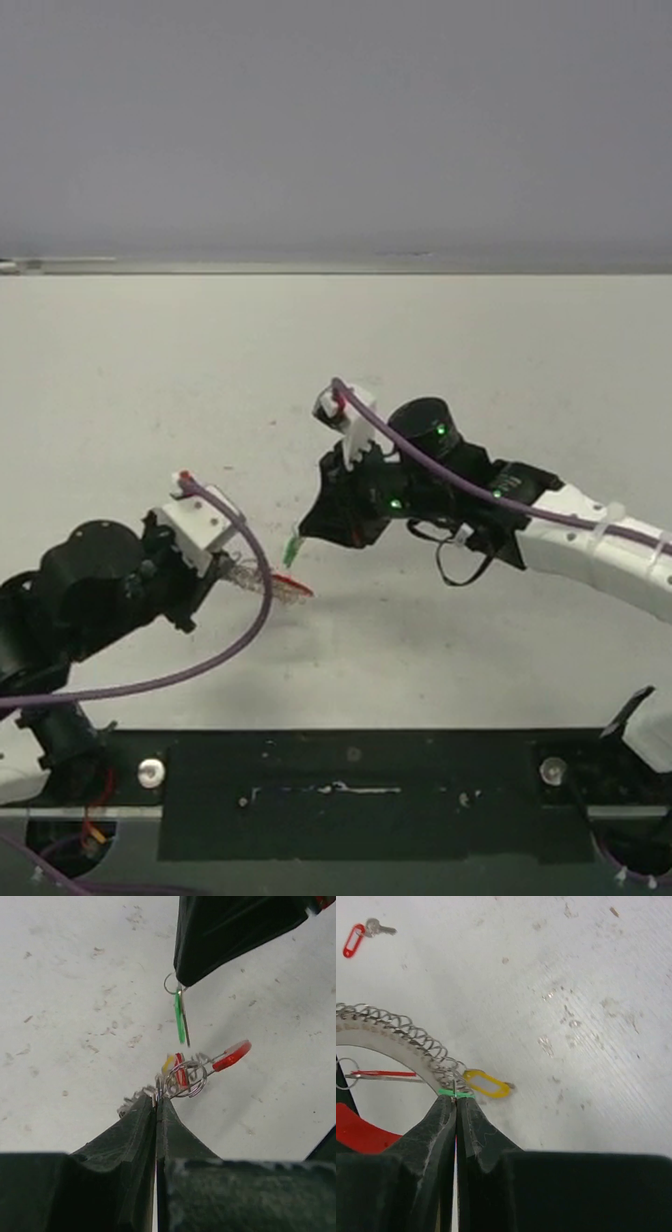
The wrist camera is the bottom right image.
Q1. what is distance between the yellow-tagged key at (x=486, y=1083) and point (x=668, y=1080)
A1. 16 cm

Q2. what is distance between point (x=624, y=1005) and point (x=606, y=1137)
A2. 12 cm

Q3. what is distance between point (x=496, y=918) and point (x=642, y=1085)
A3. 22 cm

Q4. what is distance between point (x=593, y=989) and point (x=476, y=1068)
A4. 13 cm

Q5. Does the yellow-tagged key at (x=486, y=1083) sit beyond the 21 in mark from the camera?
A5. No

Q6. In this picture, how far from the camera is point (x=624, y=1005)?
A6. 29 cm

